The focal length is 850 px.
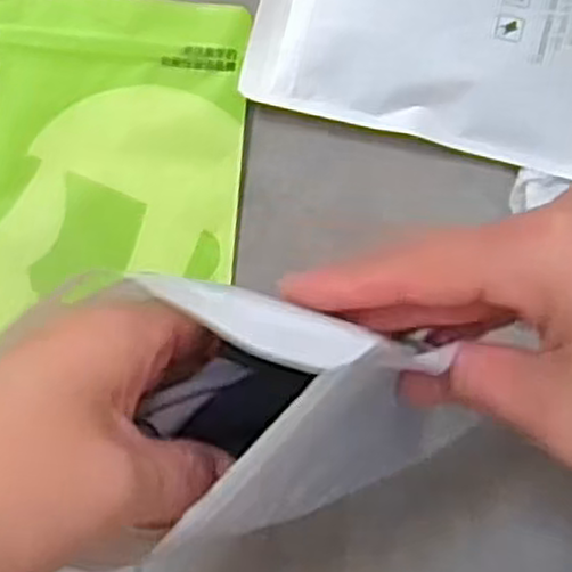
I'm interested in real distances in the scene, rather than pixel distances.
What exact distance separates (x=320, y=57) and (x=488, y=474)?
220mm

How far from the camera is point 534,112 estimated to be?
417mm

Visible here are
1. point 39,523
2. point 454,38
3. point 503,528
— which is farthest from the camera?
point 503,528

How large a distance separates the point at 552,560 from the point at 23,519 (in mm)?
346

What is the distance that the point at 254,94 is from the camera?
39.9 cm

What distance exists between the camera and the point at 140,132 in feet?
1.341

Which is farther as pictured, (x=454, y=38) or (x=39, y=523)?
(x=454, y=38)

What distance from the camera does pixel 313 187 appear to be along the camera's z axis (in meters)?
0.423

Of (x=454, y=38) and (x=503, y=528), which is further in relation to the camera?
(x=503, y=528)

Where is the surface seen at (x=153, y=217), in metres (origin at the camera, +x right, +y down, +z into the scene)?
(-0.065, -0.034, 0.417)

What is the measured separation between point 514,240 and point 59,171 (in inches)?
10.22

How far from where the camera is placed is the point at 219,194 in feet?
1.366

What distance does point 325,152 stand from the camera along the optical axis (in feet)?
1.366

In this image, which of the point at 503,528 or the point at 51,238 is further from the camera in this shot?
the point at 503,528

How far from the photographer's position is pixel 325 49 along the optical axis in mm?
396

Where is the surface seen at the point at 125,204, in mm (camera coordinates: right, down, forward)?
(-79, -40, 415)

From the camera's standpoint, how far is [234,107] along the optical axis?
1.336ft

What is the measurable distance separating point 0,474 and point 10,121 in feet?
0.831

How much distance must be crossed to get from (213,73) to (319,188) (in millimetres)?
77

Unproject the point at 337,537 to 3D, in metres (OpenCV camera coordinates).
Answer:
(0.024, 0.120, 0.437)

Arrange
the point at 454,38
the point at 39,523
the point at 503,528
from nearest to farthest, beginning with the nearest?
the point at 39,523
the point at 454,38
the point at 503,528

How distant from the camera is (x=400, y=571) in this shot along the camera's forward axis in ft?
1.430

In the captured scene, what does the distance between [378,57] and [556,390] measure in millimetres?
228
